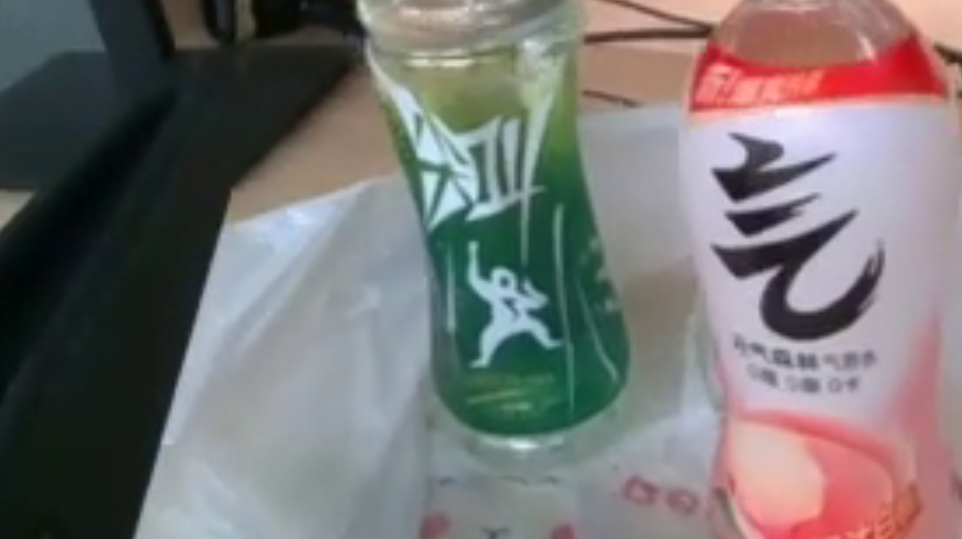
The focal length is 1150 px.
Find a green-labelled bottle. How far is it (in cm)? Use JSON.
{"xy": [470, 12], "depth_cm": 32.4}
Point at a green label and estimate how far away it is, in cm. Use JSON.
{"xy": [526, 313], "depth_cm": 36.9}
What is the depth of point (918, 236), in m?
0.250
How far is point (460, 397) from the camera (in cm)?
38.8
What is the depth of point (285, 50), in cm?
76.4
